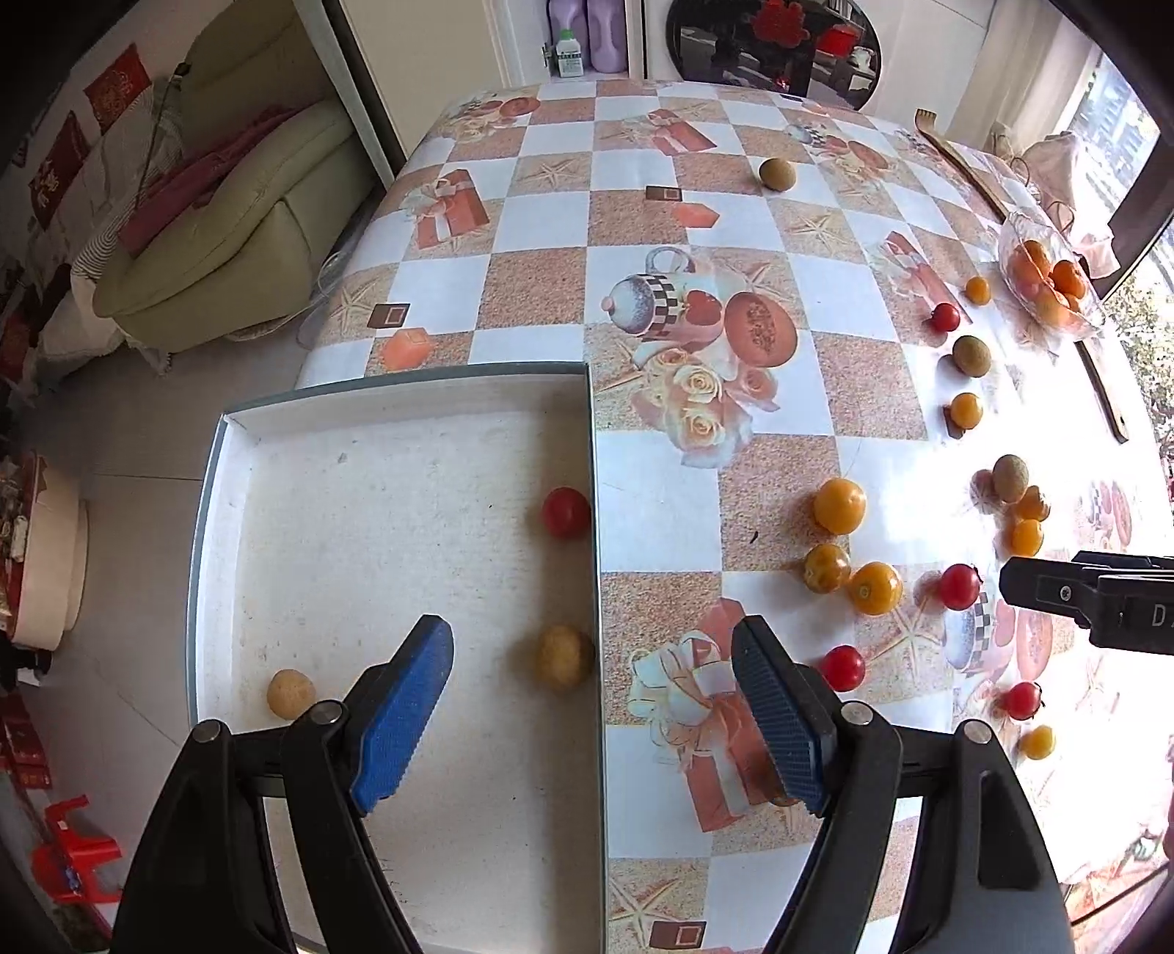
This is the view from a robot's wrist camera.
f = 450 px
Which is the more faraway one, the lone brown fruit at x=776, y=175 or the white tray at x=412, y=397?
The lone brown fruit, it's more distant.
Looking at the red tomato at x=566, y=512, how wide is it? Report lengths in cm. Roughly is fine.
About 2 cm.
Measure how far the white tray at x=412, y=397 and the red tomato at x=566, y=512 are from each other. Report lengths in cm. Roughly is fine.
About 10 cm.
